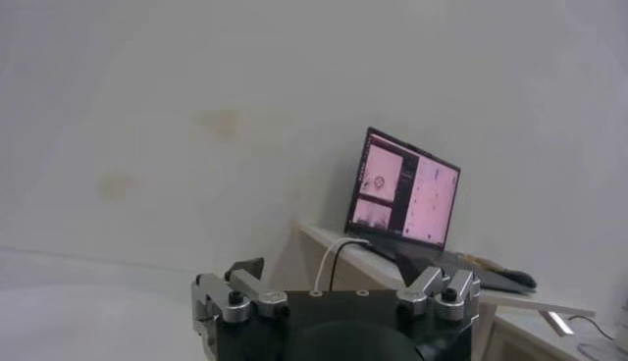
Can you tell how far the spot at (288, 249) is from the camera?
Looks like 0.780 meters.
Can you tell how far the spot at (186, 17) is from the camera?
Looks like 0.617 meters.
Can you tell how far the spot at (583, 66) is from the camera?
Looks like 1.203 meters.
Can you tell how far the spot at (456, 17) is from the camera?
Looks like 0.913 meters.
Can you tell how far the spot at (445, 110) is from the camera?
Looks like 0.945 meters.
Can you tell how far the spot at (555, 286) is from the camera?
Looks like 1.330 meters.
